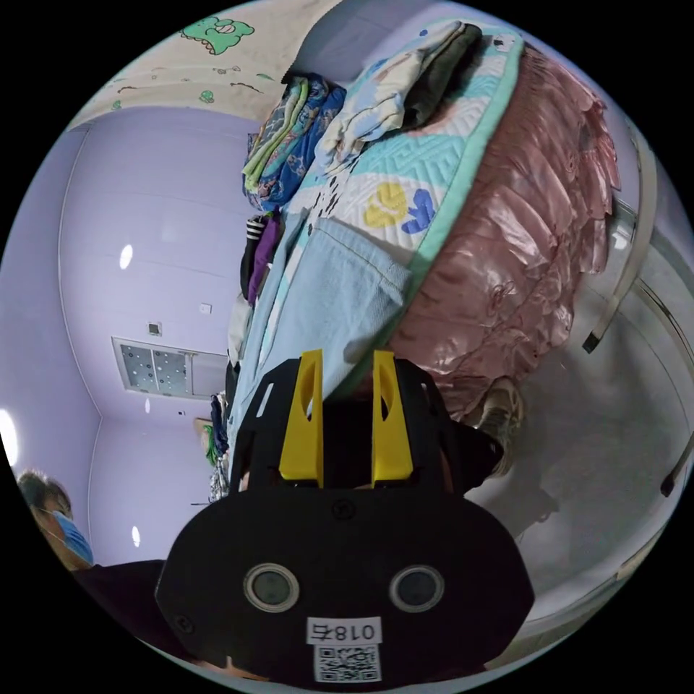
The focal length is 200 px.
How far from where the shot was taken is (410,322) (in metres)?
0.190

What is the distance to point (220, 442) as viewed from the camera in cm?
94.4

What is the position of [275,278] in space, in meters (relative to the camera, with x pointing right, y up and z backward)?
(-0.184, 0.187, -0.468)

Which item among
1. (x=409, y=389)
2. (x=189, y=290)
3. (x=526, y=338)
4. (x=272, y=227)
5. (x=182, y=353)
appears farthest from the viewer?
(x=182, y=353)

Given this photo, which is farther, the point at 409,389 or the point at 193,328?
the point at 193,328

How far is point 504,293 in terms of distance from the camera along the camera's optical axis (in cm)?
18.6

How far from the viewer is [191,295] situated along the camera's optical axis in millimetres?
1379

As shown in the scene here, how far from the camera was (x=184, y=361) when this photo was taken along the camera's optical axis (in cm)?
175.0

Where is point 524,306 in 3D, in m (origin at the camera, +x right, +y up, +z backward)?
(0.267, 0.072, -0.238)

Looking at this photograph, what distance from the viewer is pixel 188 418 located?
224.4 cm

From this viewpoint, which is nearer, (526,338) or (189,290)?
(526,338)

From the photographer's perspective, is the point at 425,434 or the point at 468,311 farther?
the point at 468,311

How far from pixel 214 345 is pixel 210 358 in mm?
196

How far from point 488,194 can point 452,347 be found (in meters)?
0.163

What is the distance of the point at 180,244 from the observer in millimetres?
1085

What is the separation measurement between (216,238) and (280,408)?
1.729 meters

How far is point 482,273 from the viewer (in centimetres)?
16.4

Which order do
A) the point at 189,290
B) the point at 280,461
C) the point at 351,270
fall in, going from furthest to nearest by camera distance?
the point at 189,290 > the point at 351,270 > the point at 280,461

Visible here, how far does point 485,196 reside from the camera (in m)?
0.119

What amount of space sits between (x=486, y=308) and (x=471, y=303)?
0.027 m

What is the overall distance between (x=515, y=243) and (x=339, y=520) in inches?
10.12

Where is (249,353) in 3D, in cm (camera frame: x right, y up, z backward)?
(-36.9, 0.3, -69.9)

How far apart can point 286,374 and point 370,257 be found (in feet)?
0.435
